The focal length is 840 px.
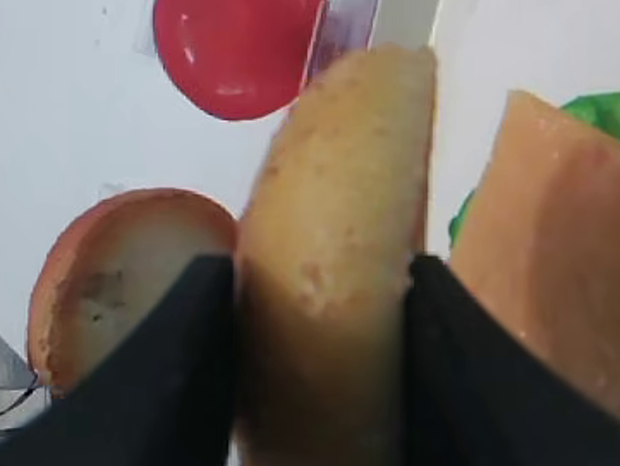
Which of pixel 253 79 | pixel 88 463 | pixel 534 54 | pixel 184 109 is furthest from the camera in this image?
pixel 184 109

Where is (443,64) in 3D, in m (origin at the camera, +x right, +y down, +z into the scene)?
(0.051, -0.064, 0.315)

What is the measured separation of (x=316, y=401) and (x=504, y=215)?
0.453ft

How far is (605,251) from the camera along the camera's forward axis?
203 mm

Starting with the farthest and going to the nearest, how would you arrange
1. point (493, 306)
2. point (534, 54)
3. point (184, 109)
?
1. point (184, 109)
2. point (534, 54)
3. point (493, 306)

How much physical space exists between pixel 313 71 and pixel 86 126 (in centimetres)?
22.0

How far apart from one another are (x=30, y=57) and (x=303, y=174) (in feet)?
1.740

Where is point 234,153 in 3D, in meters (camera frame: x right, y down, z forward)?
(-0.037, -0.039, 0.408)

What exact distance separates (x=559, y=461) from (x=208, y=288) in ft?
0.163

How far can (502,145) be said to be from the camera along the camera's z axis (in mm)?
225

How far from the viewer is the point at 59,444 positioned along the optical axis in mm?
74

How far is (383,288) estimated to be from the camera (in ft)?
0.318

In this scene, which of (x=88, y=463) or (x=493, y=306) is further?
(x=493, y=306)

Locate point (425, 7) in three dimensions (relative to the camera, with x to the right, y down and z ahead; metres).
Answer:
(0.044, -0.087, 0.316)

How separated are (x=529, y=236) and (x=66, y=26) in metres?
0.414

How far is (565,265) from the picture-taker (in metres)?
0.211

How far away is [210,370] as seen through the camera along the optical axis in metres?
0.099

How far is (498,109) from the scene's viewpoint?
0.971ft

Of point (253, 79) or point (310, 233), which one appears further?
point (253, 79)

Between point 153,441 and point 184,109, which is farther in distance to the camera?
point 184,109

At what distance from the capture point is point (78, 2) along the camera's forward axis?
535 millimetres

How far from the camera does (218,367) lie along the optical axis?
0.341 feet

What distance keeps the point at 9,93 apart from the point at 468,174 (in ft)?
1.333
